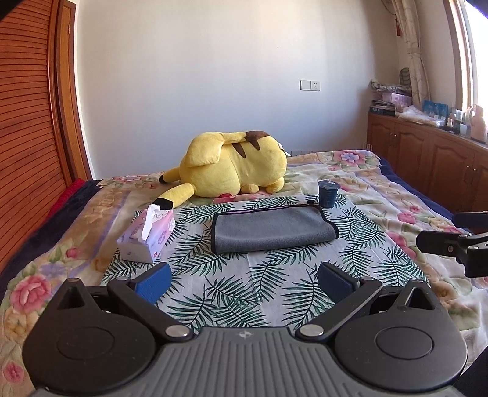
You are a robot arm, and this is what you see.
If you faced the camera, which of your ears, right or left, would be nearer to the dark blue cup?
Left.
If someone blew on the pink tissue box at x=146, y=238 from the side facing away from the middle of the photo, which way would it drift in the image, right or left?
Right.
